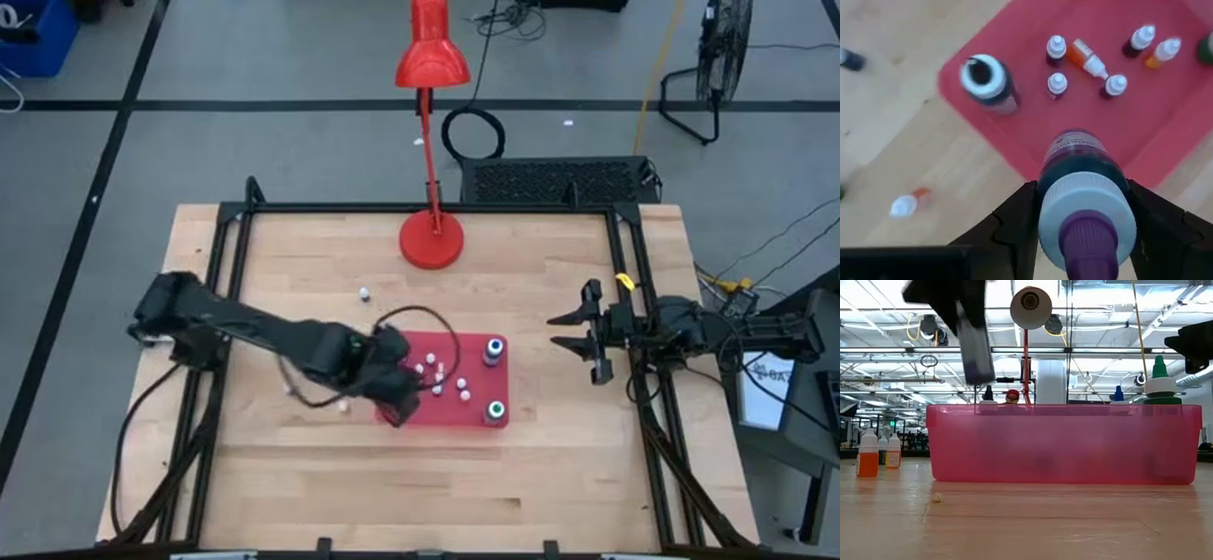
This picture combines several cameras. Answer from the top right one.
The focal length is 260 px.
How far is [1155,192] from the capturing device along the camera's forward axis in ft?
0.892

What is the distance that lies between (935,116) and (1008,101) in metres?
0.092

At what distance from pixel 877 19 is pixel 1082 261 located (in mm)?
313

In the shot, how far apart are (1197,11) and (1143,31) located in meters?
0.087

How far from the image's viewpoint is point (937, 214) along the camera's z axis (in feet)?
0.922

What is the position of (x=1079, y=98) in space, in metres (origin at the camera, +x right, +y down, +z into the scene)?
(0.056, -0.044, 0.273)

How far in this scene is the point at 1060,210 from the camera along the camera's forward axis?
7.8 cm

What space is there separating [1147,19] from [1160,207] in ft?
0.859

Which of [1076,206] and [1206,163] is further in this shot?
[1206,163]

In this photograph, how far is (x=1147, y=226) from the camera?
7.3 cm

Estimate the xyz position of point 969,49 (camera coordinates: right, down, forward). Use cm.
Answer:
(-5.8, -9.4, 27.7)

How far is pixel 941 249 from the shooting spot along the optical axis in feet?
0.119

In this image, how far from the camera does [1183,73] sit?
0.268 meters

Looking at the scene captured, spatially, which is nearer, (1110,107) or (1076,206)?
(1076,206)

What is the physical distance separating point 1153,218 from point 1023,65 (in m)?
0.232

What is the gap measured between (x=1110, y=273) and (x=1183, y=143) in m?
0.256

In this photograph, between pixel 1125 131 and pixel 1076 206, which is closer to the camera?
pixel 1076 206

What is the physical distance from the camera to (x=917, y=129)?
0.924 feet

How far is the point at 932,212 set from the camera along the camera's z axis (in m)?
0.281

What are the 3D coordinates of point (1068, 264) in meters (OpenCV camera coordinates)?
(0.011, 0.032, 0.068)

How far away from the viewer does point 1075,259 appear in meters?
0.067
